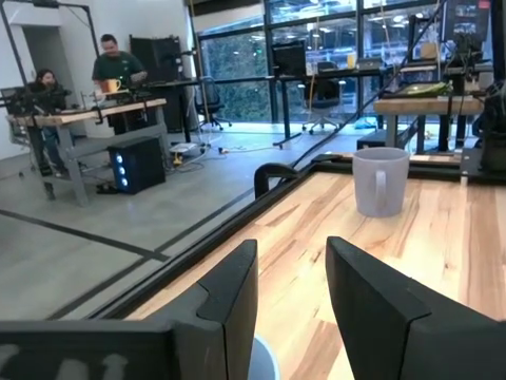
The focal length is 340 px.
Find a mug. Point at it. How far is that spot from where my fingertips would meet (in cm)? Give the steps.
Where the fingertips would meet: pixel (290, 252), depth ≈ 11.0 cm
Mug: pixel (380, 164), depth ≈ 53.6 cm
Forward = object depth - fingertip depth = 53.6 - 11.0 = 42.6 cm
Right of the fingertips ≈ 18.1 cm
Down from the fingertips ≈ -6.5 cm
Distance = √(forward² + right² + down²) = √(42.6² + 18.1² + (-6.5)²) = 46.7 cm
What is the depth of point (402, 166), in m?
0.543
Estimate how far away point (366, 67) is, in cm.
347.9
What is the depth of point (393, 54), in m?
4.257
